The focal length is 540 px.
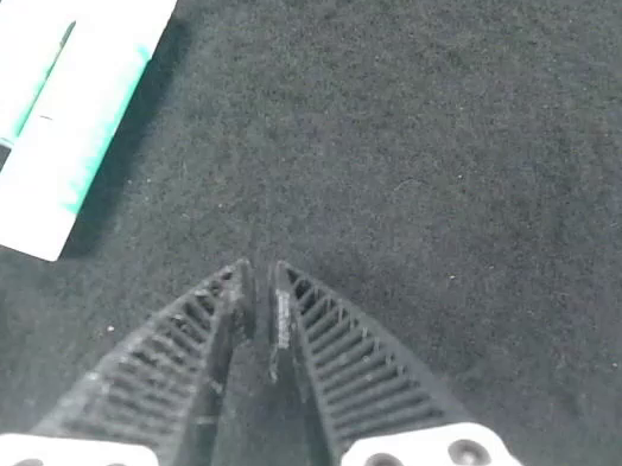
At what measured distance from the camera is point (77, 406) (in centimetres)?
8.6

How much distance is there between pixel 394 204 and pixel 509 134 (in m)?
0.046

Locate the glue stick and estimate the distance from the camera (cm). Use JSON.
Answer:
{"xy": [86, 140], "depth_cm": 13.2}

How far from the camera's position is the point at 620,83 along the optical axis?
183 mm

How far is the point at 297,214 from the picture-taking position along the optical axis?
0.156 m

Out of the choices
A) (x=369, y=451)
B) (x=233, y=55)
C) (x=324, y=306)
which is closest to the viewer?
(x=369, y=451)

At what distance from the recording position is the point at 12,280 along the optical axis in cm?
13.8

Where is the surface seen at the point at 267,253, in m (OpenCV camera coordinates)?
(-0.012, 0.006, 0.152)

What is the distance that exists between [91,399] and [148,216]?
2.67 inches

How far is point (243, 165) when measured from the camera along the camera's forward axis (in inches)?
6.08

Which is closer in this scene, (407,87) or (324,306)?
(324,306)

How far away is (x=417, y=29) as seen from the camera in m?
0.172

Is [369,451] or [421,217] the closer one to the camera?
[369,451]

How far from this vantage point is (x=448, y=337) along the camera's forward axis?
159mm

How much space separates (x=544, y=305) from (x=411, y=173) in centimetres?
5.6

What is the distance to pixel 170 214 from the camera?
14.9cm

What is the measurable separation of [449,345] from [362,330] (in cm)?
6.2

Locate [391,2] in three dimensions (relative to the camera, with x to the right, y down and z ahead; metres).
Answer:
(0.026, -0.074, 0.171)
